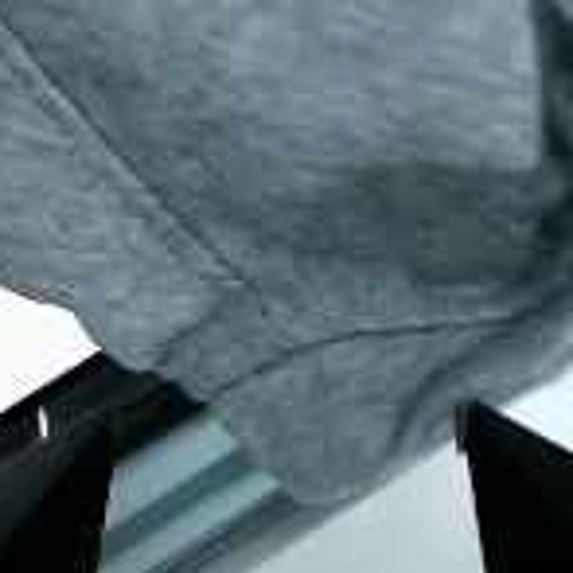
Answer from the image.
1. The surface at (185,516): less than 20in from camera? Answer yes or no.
yes
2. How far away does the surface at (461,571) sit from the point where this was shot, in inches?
10.5in
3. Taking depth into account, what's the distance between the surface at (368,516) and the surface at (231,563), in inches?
1.5in
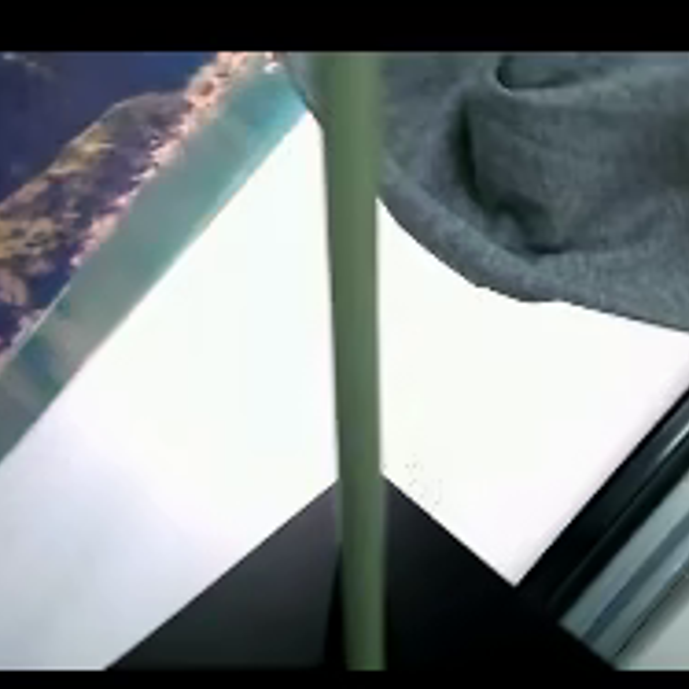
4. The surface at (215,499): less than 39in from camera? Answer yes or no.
yes
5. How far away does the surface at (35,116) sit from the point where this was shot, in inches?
16.6in
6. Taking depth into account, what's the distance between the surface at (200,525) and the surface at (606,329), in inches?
9.0in
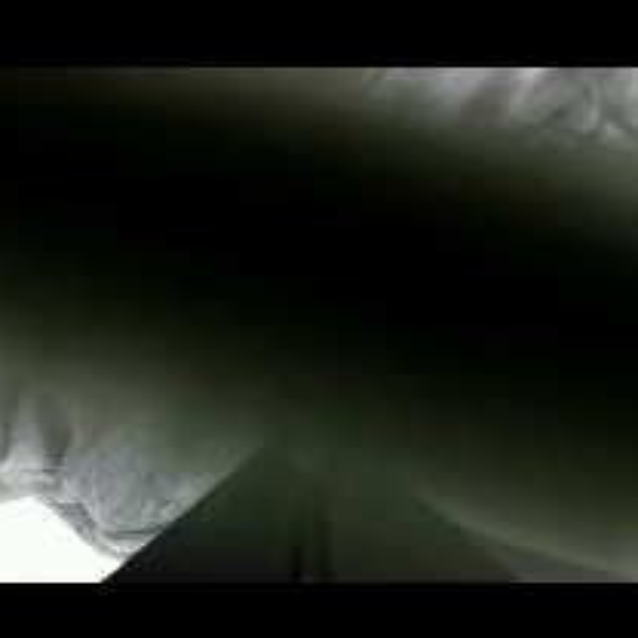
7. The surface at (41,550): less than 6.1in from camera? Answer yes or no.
no
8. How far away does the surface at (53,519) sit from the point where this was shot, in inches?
10.6in
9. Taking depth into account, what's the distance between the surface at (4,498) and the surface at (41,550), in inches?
1.7in
